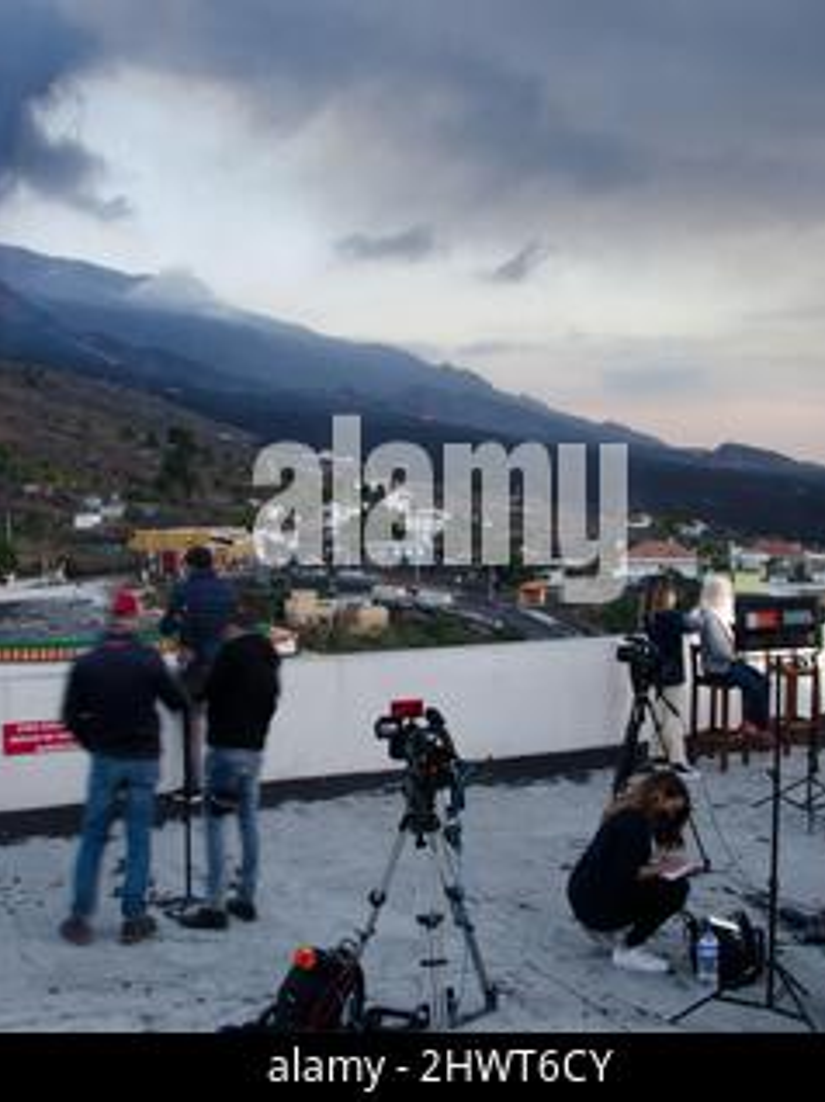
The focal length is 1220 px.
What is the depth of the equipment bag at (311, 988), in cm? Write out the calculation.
Edge pixels: (256, 1020), (363, 1019)
Real span ~ 36.5 cm
Span in pixels = sqrt((363 - 256)**2 + (1020 - 1019)**2) = 107 px
Depth = focal length * real span / span in pixels = 1220 * 36.5 / 107 = 416.2 cm
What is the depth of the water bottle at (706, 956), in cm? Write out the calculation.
Edge pixels: (709, 928), (710, 991)
Real span ~ 25.0 cm
Span in pixels = sqrt((710 - 709)**2 + (991 - 928)**2) = 63 px
Depth = focal length * real span / span in pixels = 1220 * 25.0 / 63 = 484.1 cm
